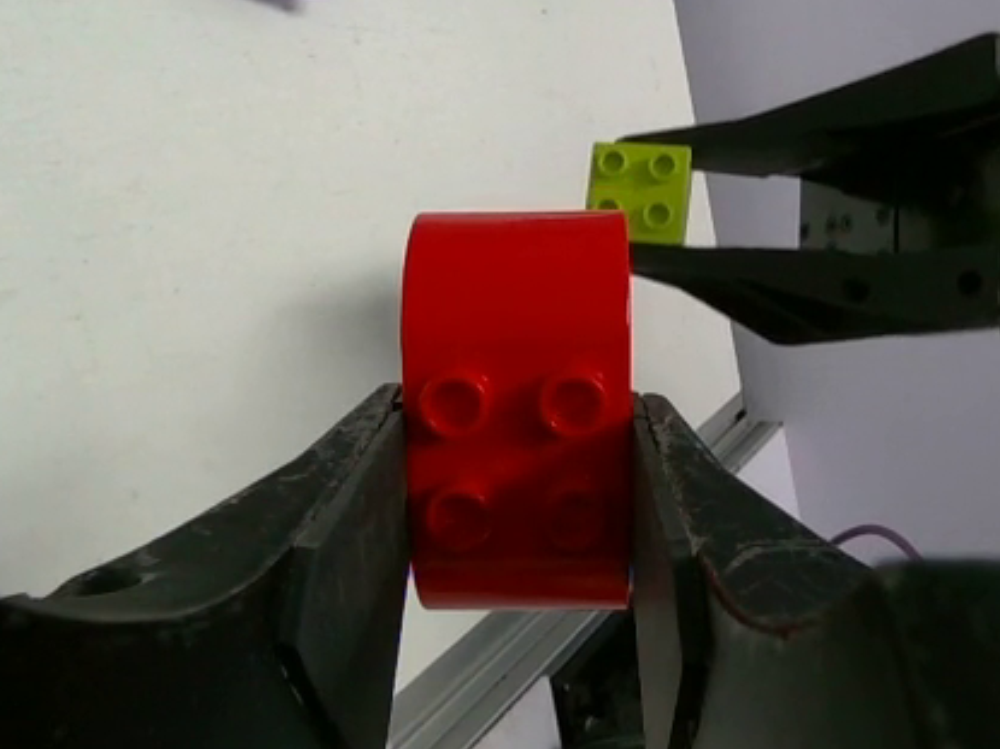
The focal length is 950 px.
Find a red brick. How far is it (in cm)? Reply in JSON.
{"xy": [521, 345], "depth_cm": 13.2}
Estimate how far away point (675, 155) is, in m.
0.30
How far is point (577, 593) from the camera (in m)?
0.14
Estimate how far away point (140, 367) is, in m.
0.32
